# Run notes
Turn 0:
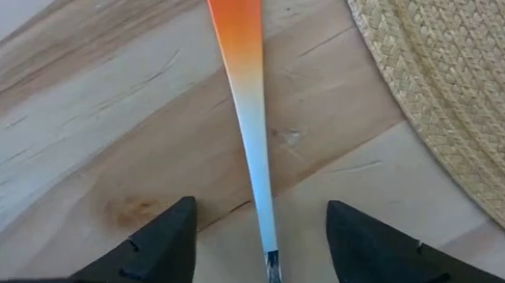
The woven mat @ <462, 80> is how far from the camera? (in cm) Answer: 10.1 cm from the camera.
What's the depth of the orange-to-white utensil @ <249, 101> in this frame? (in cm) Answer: Somewhere near 10.1 cm.
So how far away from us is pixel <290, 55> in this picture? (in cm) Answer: Its depth is about 10.0 cm.
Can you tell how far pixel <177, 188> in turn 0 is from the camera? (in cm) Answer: Approximately 10.7 cm.
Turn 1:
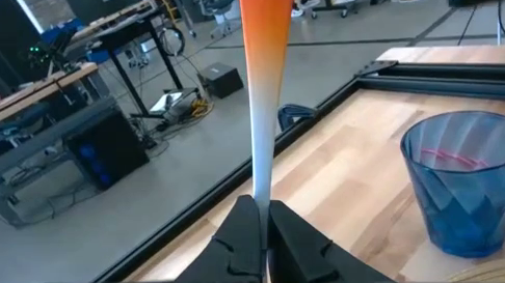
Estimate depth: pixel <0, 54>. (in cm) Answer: Estimated at 359.7 cm.
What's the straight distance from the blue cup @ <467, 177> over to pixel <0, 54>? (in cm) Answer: Close to 456.7 cm.
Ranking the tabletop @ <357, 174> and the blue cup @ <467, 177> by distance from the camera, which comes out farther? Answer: Looks like the tabletop.
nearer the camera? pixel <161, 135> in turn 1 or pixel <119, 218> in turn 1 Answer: Looks like pixel <119, 218> in turn 1.
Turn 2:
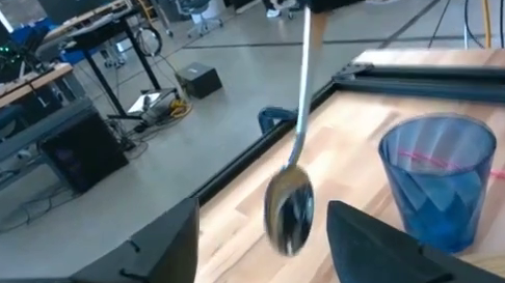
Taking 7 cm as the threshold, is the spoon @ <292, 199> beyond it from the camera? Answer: yes
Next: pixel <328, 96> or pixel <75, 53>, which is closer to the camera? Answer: The nearer one is pixel <328, 96>.
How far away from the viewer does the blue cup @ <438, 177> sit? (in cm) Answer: Estimated at 27.6 cm.
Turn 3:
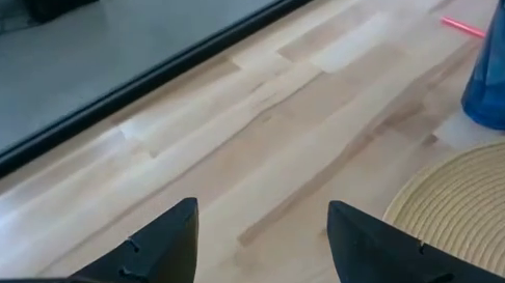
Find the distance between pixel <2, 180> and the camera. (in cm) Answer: About 35.9 cm.
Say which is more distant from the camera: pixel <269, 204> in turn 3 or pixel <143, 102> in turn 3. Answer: It's pixel <143, 102> in turn 3.
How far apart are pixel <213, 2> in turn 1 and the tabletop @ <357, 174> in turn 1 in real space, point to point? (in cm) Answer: The distance is about 483.5 cm.
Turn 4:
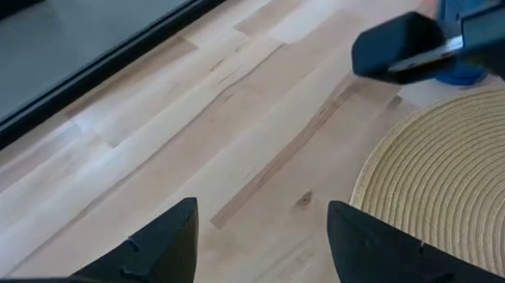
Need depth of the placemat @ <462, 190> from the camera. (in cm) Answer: 28.1 cm.
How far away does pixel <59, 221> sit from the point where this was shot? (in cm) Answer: Roughly 29.0 cm from the viewpoint.
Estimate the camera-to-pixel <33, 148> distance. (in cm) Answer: The depth is 34.4 cm.
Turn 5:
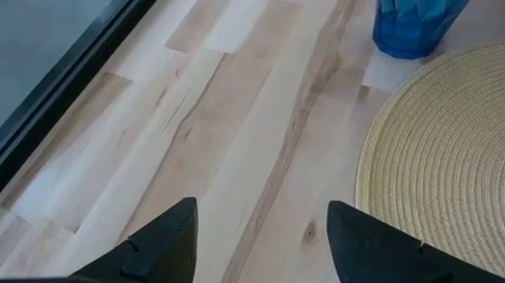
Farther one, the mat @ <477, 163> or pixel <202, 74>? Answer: Pixel <202, 74> is further.
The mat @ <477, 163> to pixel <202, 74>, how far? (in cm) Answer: About 26.2 cm, straight-line.
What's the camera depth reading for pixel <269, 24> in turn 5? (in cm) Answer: 38.7 cm, roughly.
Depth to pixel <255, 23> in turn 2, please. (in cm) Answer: Estimated at 524.6 cm.
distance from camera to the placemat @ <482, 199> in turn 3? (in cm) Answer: Roughly 30.2 cm from the viewpoint.
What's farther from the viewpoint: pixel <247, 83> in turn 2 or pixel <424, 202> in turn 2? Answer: Pixel <247, 83> in turn 2 is deeper.
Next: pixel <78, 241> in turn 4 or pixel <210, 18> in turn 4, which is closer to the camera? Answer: I'd say pixel <78, 241> in turn 4.
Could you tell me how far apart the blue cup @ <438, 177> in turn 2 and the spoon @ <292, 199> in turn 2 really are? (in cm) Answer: ~17.3 cm
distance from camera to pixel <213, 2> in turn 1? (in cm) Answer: About 480.7 cm.
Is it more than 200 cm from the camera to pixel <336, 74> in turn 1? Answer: yes
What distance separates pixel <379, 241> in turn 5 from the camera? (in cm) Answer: That's 7.7 cm.
